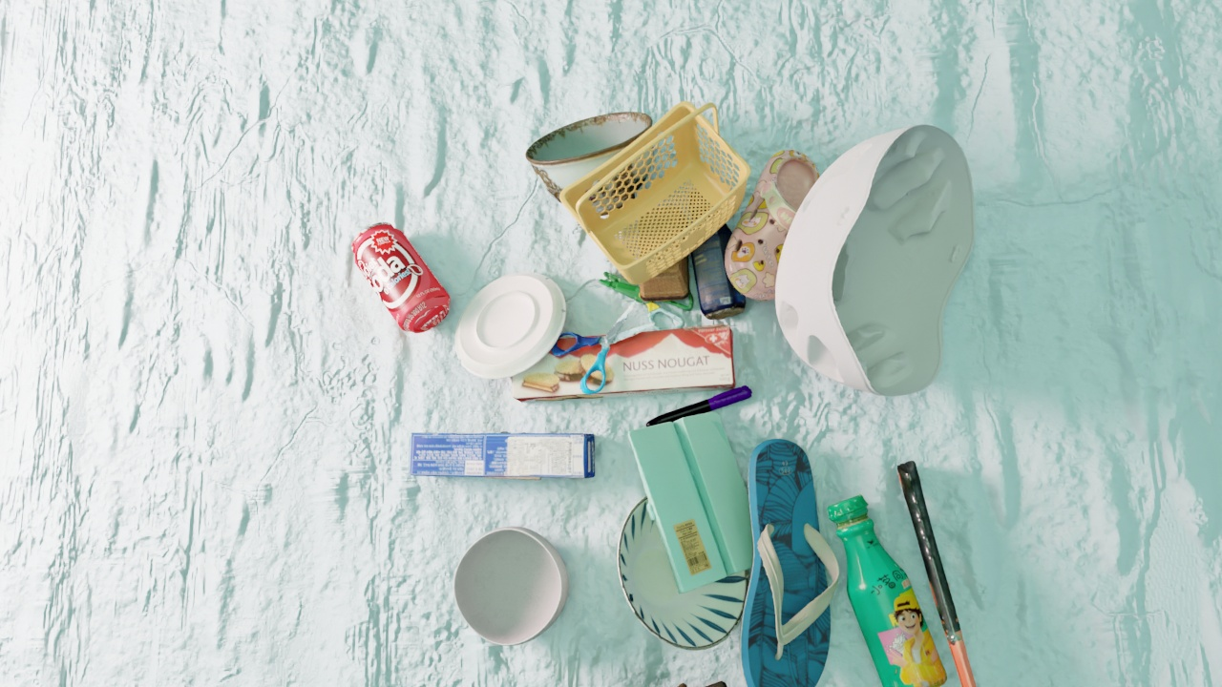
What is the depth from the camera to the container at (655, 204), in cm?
96.7
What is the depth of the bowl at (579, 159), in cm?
108.5
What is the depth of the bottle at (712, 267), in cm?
106.6
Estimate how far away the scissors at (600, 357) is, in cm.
105.4
